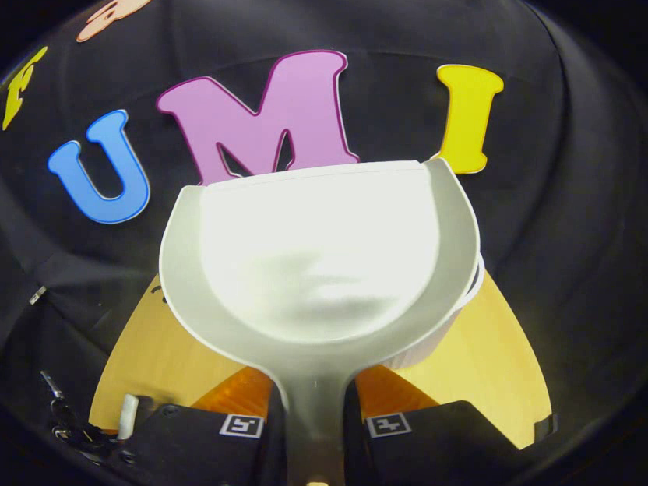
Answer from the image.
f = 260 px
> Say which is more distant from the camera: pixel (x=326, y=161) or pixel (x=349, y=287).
pixel (x=326, y=161)
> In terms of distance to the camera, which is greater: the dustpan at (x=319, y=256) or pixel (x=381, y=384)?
the dustpan at (x=319, y=256)
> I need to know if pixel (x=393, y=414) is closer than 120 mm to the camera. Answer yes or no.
yes
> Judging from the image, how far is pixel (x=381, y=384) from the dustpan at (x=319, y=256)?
around 92 mm
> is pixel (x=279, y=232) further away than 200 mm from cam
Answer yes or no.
no
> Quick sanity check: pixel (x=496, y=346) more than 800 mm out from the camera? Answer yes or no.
no
